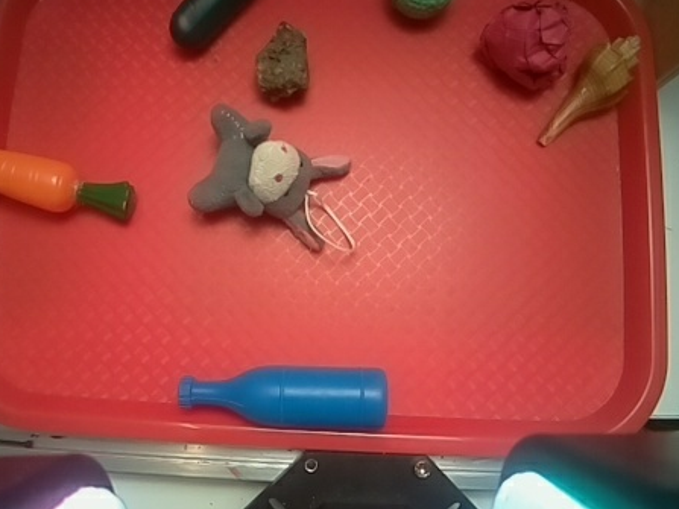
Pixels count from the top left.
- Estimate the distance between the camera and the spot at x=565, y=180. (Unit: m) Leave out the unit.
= 0.312
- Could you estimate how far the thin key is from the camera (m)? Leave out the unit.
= Not found
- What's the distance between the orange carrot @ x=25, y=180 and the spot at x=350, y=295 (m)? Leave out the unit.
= 0.196
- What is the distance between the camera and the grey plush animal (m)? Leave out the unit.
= 0.261
